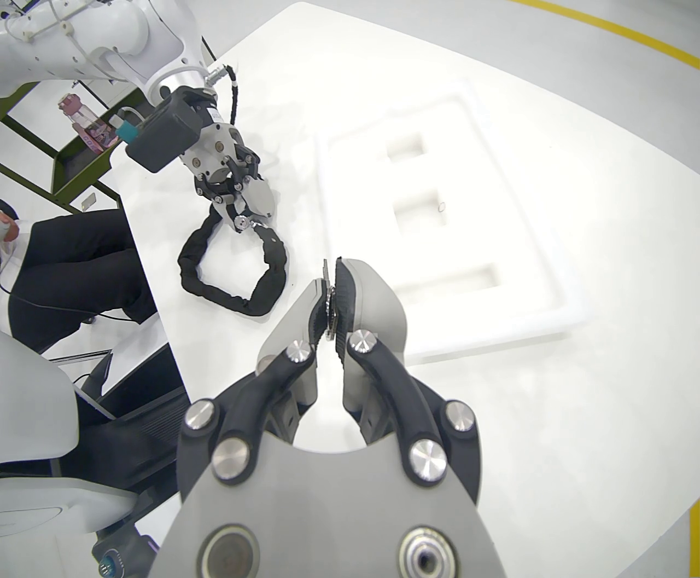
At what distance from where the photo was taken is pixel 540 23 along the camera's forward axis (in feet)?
3.878

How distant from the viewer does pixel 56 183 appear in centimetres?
92.1

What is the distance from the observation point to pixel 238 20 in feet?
6.831

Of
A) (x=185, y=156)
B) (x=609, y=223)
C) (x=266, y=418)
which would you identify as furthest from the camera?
(x=185, y=156)

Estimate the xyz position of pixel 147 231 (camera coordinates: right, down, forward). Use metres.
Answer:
(-0.332, -0.084, 0.453)

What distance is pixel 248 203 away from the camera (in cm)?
33.1

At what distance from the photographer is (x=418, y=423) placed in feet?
0.208

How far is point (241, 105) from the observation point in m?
0.496

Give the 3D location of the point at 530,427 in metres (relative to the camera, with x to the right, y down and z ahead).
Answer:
(0.164, 0.126, 0.210)

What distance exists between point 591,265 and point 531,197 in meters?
0.088

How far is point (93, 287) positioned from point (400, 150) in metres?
0.755

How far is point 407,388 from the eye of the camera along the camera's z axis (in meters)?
0.071

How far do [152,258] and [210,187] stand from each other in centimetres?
18.9

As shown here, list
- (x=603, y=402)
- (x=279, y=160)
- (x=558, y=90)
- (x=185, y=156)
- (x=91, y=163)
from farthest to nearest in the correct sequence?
(x=558, y=90), (x=91, y=163), (x=279, y=160), (x=185, y=156), (x=603, y=402)

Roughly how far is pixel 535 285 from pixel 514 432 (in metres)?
0.126

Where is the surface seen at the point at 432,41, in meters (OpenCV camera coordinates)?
(0.530, -1.310, 1.349)

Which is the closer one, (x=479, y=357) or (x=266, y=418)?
(x=266, y=418)

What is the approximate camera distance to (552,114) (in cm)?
29.7

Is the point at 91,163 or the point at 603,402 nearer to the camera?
the point at 603,402

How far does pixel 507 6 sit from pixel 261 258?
2.074 meters

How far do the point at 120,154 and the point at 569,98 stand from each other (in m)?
1.589

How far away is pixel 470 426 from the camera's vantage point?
0.067 metres

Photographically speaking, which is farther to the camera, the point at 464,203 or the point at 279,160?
the point at 279,160
